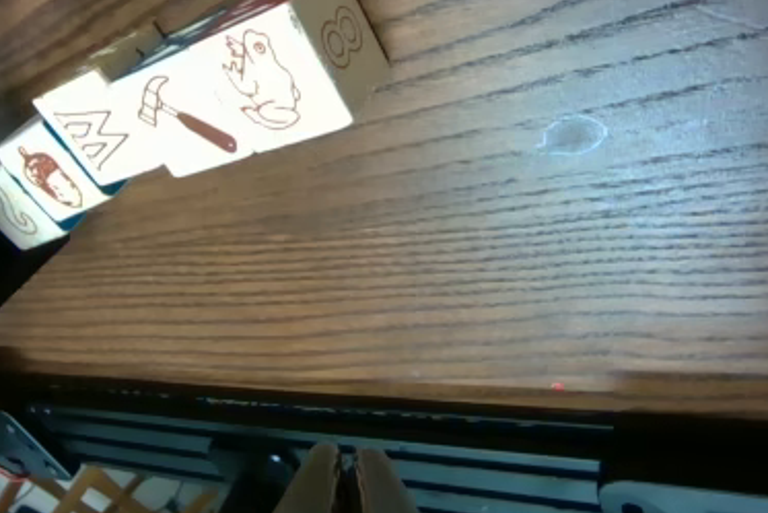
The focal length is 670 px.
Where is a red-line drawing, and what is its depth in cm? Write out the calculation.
Position in the image: (260, 77)
Edges: (242, 36), (282, 128)
Size in pixels = √((282 - 242)² + (128 - 36)²) = 100 px
Real size ≈ 2.3 cm
Distance = focal length · real size / size in pixels = 670 · 2.3 / 100 = 15.4 cm
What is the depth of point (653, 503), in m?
0.218
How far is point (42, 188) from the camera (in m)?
0.209
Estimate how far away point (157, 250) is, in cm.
26.0
